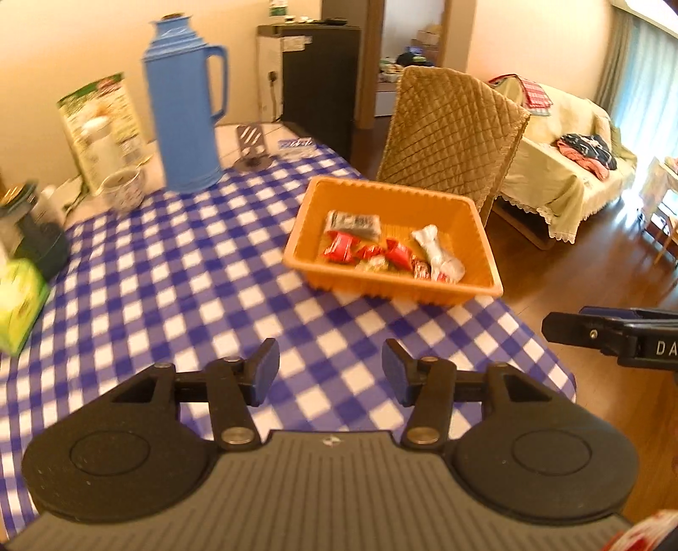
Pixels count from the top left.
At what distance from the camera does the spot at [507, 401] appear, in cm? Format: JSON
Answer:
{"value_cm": 7}
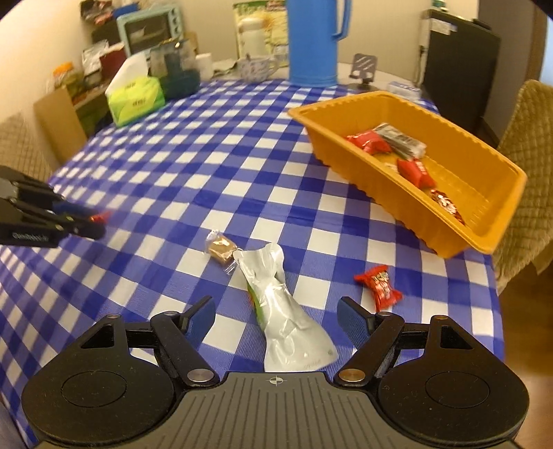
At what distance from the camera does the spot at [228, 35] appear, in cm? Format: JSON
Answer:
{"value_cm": 110}
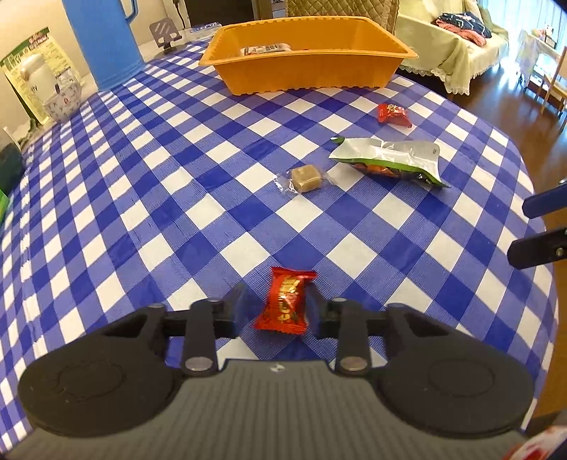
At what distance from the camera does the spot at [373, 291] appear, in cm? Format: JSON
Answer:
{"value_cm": 17}
